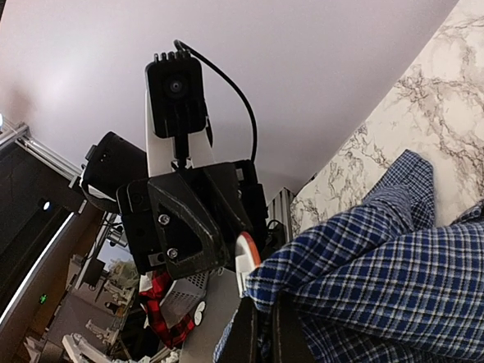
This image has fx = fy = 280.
**For a straight-on approach to the cloth at 387,287, what lateral and vertical repositioning does the gripper need first? Use a full sentence.**
The end effector points straight at the cloth at 387,287 after shifting 1.8 inches right and 0.4 inches up.

**Guess how far the cloth at 387,287 is from the lens. Use a full sentence.**
The cloth at 387,287 lies at roughly 3.4 inches from the camera.

